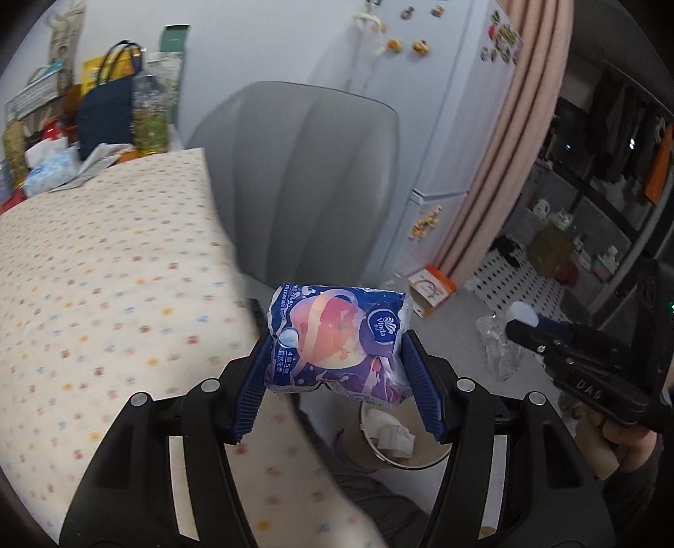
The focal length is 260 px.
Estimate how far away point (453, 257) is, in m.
1.304
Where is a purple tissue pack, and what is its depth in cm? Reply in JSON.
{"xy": [335, 337], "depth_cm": 10.5}
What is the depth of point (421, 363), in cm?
8.9
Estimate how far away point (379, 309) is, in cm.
11.7
